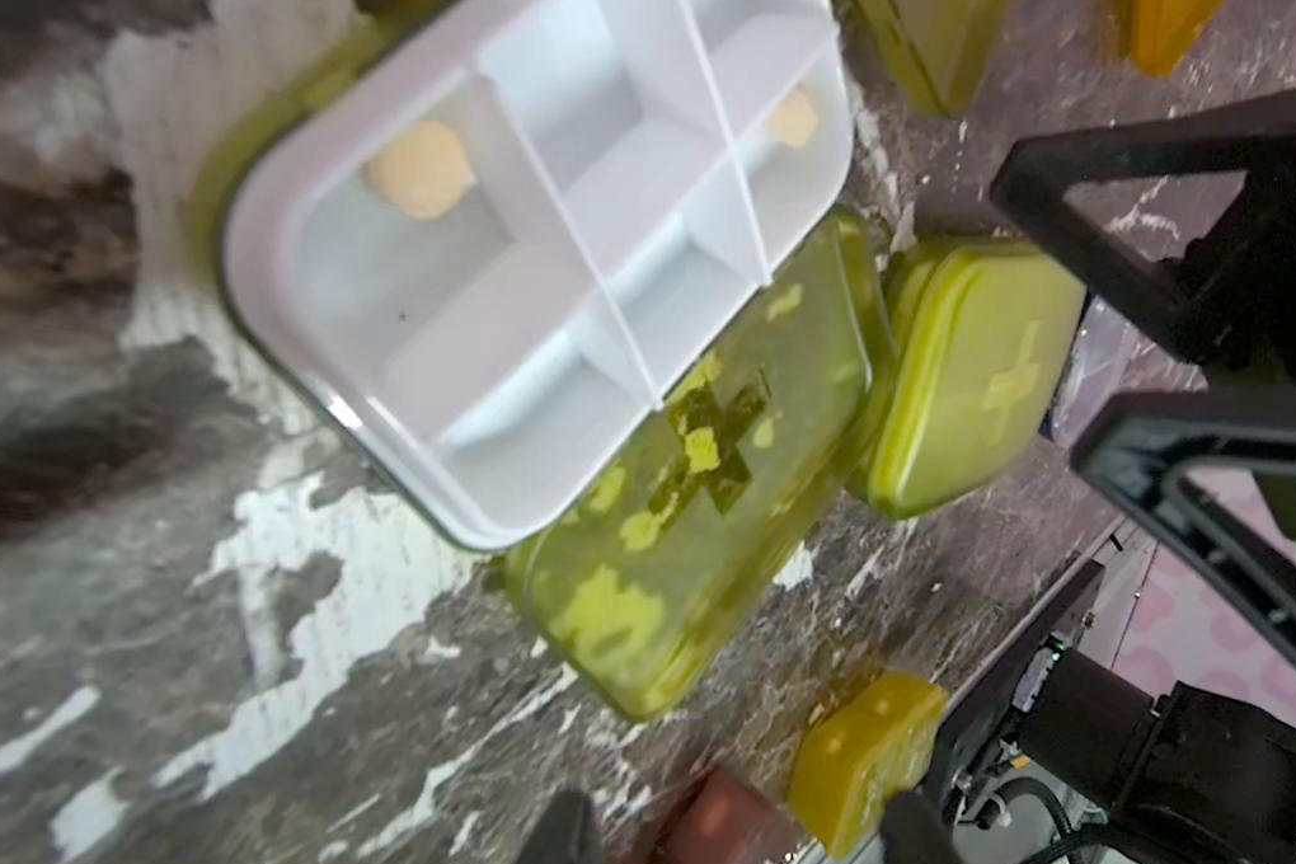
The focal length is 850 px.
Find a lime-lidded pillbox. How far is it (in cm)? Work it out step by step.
Location: (642, 580)
Edges: (566, 656), (884, 319)
Size in pixels = √((884 − 566)² + (656 − 319)²) = 463 px
Physical size ≈ 10.1 cm
Depth = focal length × physical size ÷ size in pixels = 850 × 10.1 ÷ 463 = 18.5 cm
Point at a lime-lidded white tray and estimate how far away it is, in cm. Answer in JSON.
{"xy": [489, 336], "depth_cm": 10.9}
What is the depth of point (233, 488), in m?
0.108
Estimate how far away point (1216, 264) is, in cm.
19.7
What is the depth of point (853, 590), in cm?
27.2
